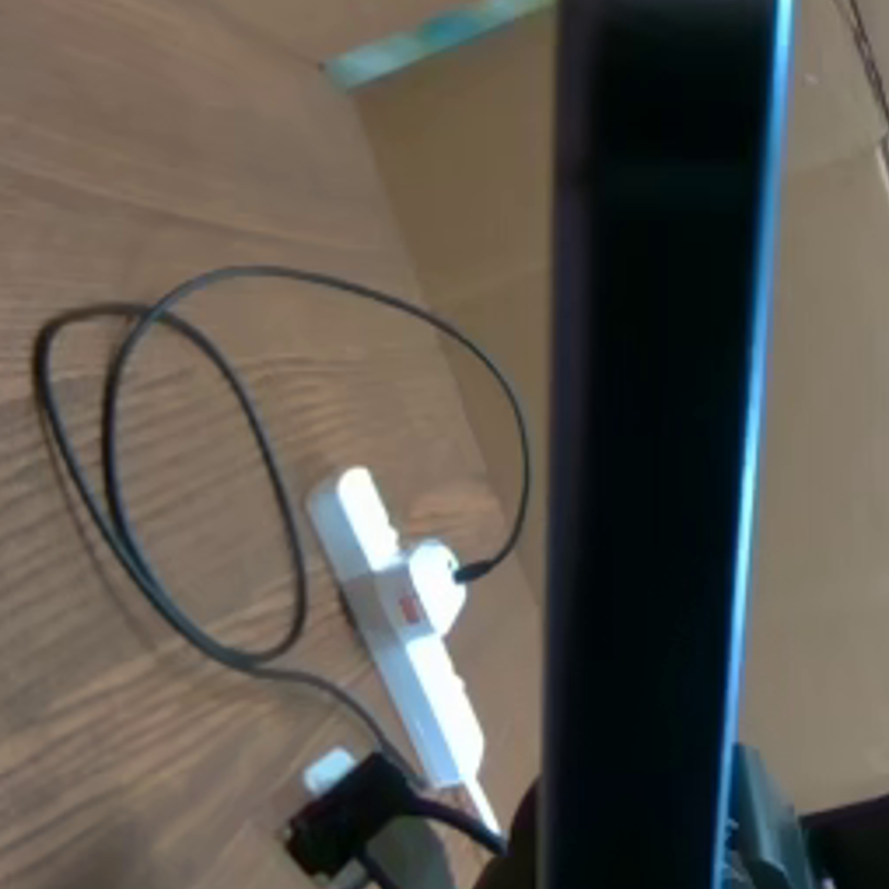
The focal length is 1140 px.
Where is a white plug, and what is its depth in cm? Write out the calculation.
Pixel: (404, 593)
Edges: (354, 471), (479, 761)
Size in the image = √((479 − 354)² + (761 − 471)²) = 316 px
Actual size ≈ 20.2 cm
Distance from the camera = focal length × actual size / size in the image = 1140 × 20.2 / 316 = 72.9 cm
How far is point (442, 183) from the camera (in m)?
1.07
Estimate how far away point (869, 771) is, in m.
1.09
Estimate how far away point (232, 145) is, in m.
0.74
